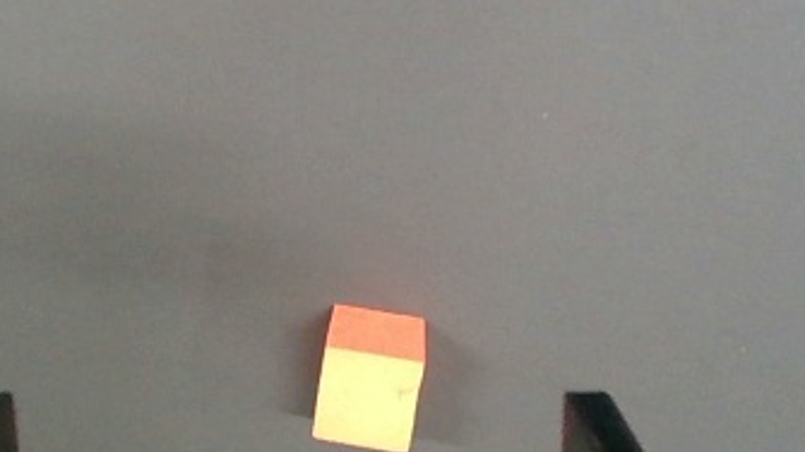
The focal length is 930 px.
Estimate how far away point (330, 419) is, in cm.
56.9
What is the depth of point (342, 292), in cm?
61.2
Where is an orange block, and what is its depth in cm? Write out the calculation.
Location: (378, 347)
Endpoints: (360, 446), (382, 314)
Span in the image = √((382 − 360)² + (446 − 314)²) = 134 px
Physical span ≈ 8.2 cm
Depth = focal length × physical span ÷ span in the image = 930 × 8.2 ÷ 134 = 56.9 cm
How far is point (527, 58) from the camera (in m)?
0.571
